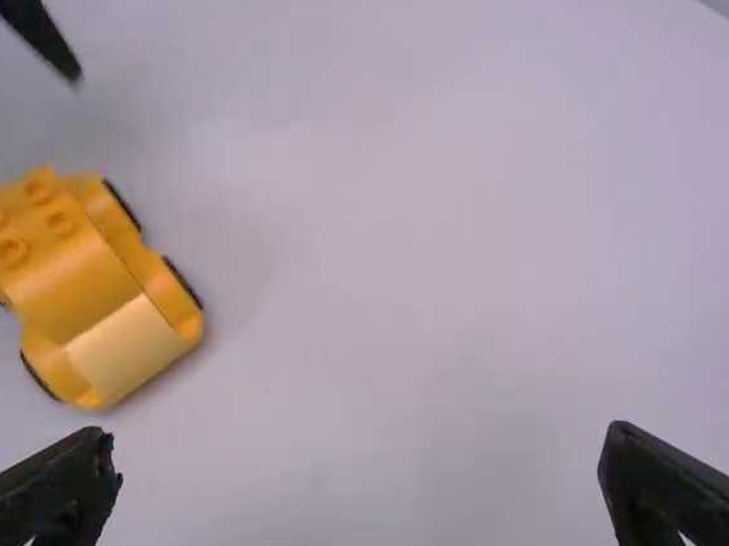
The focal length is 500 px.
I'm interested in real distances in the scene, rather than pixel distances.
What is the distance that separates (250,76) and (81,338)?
16.9 cm

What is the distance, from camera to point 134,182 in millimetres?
234

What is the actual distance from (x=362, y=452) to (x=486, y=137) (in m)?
0.170

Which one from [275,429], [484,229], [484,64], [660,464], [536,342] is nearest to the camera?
[660,464]

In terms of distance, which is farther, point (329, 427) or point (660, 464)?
point (329, 427)

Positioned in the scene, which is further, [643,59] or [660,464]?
[643,59]

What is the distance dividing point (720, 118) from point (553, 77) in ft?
0.316

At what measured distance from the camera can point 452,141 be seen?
26.0 cm

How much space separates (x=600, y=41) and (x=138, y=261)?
29.3 centimetres

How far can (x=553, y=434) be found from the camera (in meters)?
0.198

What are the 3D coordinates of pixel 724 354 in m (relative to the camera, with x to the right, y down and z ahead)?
(0.156, 0.035, 0.219)

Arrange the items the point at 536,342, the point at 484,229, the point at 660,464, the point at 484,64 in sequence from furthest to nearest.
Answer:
the point at 484,64
the point at 484,229
the point at 536,342
the point at 660,464

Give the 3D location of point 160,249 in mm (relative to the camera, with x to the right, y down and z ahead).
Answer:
(-90, -10, 220)

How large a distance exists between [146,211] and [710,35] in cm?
35.2

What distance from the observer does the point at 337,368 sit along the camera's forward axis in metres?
0.203

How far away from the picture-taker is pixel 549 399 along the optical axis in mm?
204

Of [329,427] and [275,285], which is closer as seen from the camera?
[329,427]

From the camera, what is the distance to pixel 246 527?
0.175 metres

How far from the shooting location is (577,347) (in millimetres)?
215

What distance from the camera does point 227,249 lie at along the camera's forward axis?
0.729ft

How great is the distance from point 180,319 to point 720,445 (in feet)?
0.710

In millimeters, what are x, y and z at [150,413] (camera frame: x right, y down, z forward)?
(-82, 54, 189)

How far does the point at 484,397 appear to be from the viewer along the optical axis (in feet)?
0.663
